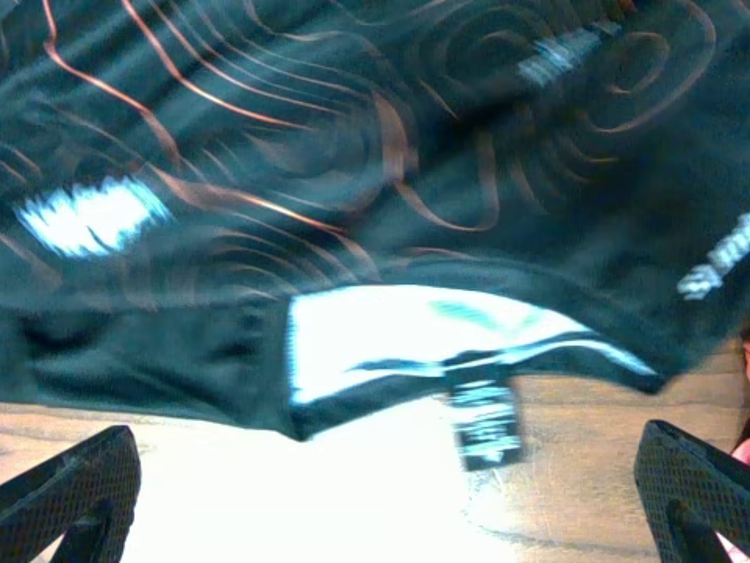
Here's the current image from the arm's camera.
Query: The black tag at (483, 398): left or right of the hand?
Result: right
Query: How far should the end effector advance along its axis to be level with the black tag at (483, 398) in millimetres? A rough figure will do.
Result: 126 mm
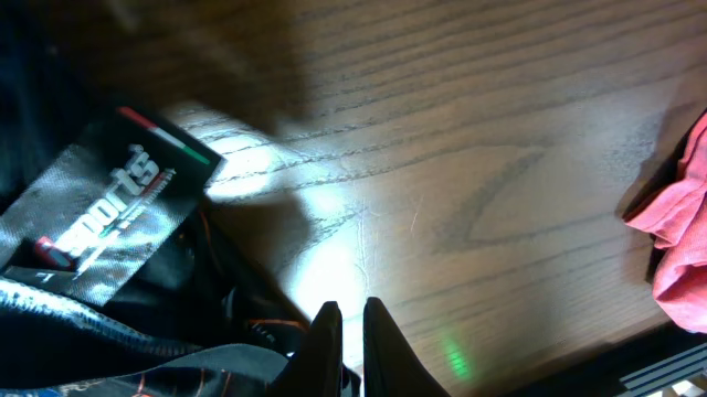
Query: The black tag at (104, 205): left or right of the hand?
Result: left
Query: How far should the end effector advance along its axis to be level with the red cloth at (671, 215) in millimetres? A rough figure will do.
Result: 92 mm
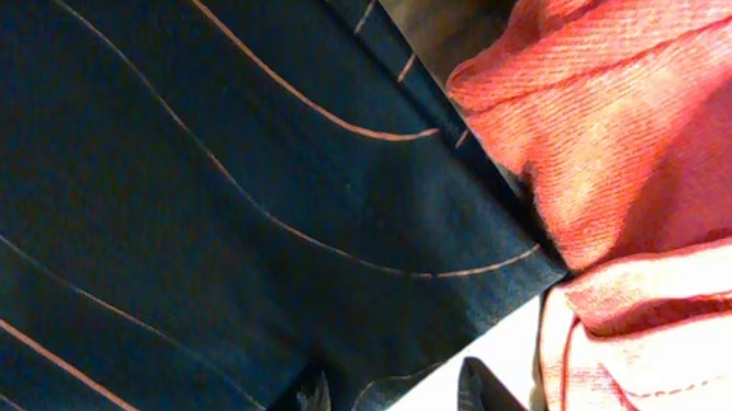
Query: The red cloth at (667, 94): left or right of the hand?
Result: right
